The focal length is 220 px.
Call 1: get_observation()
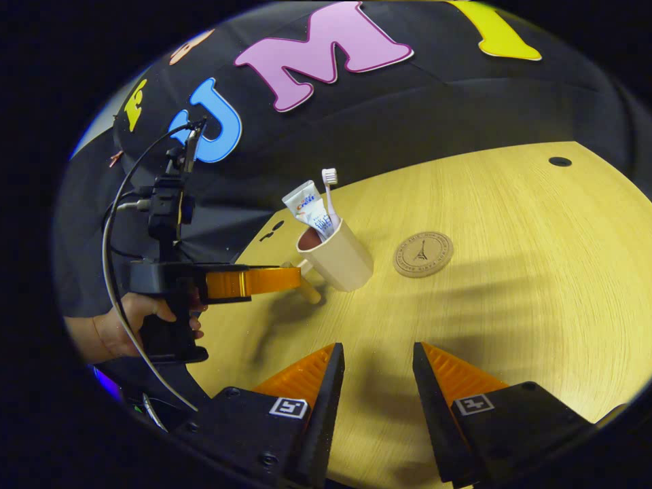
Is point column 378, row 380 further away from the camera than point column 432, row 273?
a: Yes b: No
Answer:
b
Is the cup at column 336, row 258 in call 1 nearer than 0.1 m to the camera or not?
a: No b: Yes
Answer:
a
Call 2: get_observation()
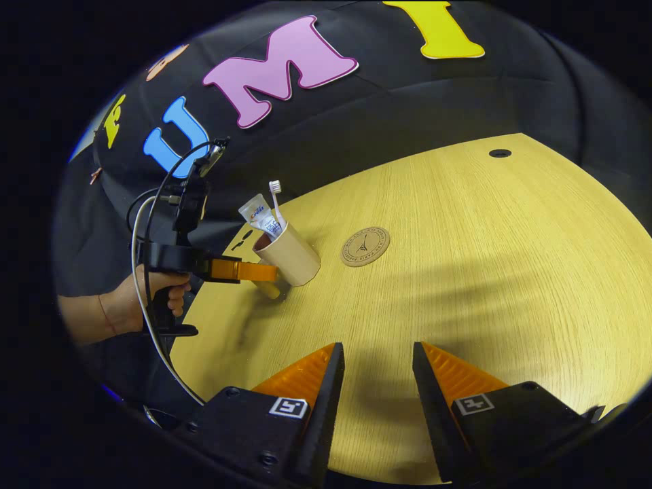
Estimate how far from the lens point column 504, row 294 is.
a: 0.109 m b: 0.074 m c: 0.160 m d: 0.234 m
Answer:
c
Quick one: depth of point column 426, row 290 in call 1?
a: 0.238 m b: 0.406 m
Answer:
a
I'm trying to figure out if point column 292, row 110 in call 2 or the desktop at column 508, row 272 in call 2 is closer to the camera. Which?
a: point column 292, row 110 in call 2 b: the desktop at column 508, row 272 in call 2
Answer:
b
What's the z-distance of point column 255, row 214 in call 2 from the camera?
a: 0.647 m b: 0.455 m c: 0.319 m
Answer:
c
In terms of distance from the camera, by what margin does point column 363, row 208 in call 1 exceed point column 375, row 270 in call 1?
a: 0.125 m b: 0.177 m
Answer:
b
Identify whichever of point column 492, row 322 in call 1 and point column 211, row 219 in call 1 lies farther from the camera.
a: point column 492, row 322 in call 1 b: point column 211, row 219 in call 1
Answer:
b
